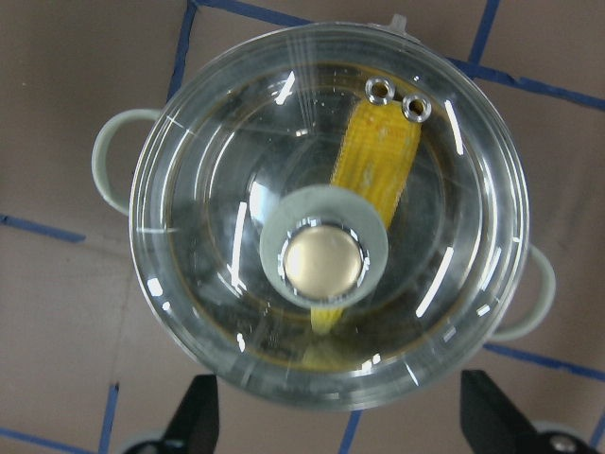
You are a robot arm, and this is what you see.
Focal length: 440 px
Camera distance of pixel 12,34?
Answer: 38.6 cm
Distance of the knob from the lens?
Answer: 20.7 cm
